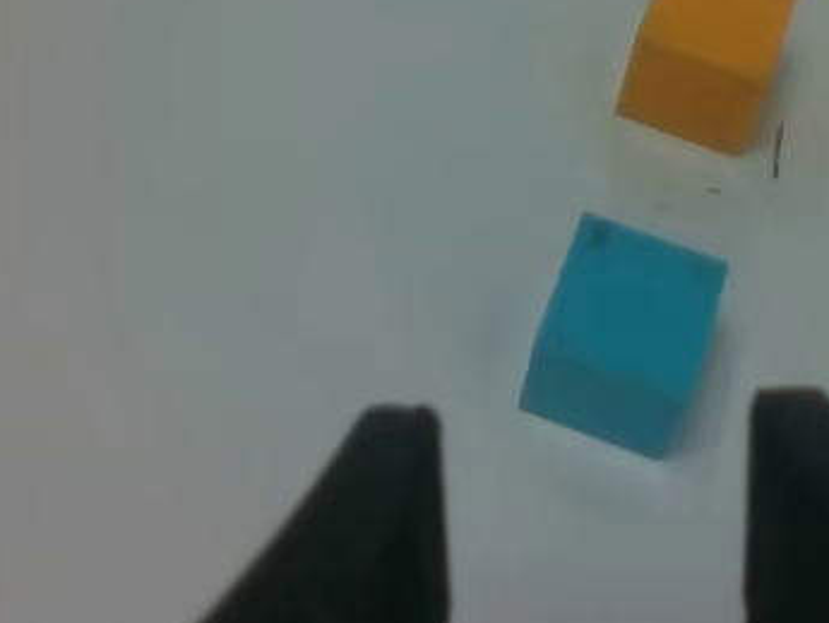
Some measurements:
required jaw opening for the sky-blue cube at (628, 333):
4 cm.
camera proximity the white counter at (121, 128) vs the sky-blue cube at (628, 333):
The sky-blue cube.
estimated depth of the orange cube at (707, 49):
42 cm.
